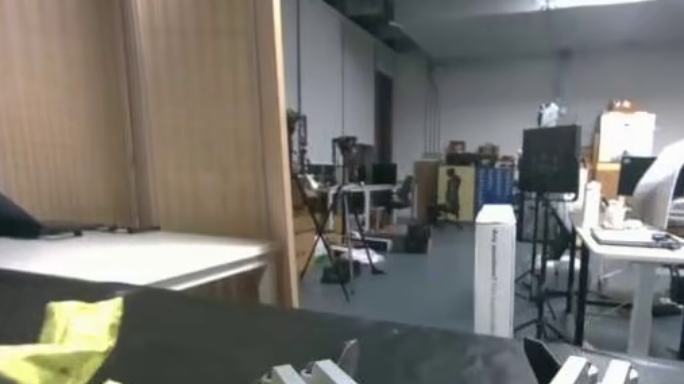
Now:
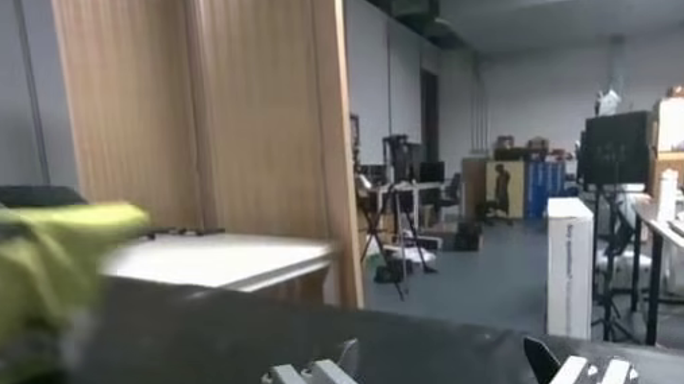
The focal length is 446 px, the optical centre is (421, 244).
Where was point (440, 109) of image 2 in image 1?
[393, 112]
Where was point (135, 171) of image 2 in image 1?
[63, 164]
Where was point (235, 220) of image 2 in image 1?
[170, 218]
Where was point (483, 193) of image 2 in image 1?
[434, 196]
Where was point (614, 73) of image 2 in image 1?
[561, 86]
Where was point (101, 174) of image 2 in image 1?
[24, 166]
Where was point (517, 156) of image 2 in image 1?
[468, 162]
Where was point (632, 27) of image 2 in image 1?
[577, 43]
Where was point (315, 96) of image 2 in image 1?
[256, 96]
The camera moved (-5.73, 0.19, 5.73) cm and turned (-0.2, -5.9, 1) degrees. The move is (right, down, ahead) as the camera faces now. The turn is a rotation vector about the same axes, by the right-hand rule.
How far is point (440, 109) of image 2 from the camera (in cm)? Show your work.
Same point in image 1: (393, 112)
Lens distortion: small
With the camera's turn undone = (393, 112) rotated by (0.2, 5.9, -1) degrees = (437, 111)
Disparity in x = 437 - 440 = -3 px, too small to triangulate
Estimated depth ≈ 836.7 cm
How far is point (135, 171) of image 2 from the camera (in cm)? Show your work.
Same point in image 1: (63, 164)
Lens distortion: small
With the camera's turn undone = (63, 164) rotated by (0.2, 5.9, -1) degrees = (132, 174)
Disparity in x = 132 - 135 = -3 px, too small to triangulate
Estimated depth ≈ 199.7 cm
